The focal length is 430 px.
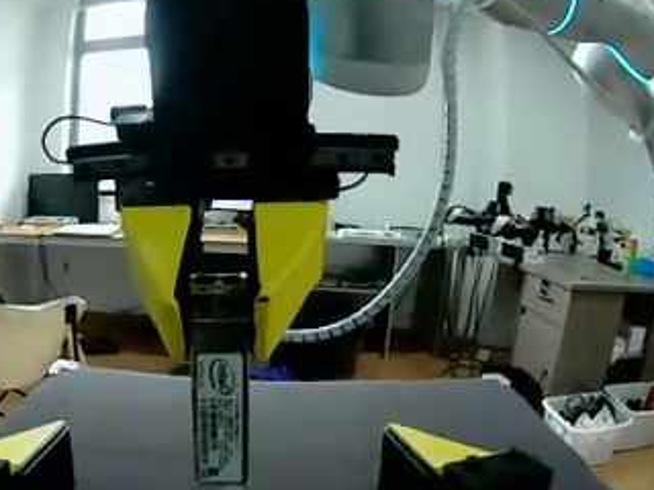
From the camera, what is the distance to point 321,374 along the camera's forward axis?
7.297 feet

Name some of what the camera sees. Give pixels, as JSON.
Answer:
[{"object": "optical module", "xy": [221, 386]}]

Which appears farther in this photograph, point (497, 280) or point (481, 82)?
point (481, 82)

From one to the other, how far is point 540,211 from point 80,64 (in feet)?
10.568

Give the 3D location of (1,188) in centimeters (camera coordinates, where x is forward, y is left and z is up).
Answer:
(227.8, 216.0, 42.8)

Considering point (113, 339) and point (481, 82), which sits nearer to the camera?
point (113, 339)

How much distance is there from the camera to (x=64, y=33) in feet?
8.381

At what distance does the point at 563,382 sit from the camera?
168.5cm

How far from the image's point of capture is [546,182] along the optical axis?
2802 mm

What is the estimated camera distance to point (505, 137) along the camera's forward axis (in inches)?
109.32

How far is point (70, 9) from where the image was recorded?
2.528m

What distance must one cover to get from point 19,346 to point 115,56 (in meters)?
2.495

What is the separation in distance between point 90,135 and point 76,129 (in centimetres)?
13.1

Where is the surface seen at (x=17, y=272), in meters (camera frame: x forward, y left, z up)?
(2.384, 2.094, -0.167)

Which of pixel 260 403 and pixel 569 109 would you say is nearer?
pixel 260 403

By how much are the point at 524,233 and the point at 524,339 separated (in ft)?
1.644

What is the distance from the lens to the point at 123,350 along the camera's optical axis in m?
2.413

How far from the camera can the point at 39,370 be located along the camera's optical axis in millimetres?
1130
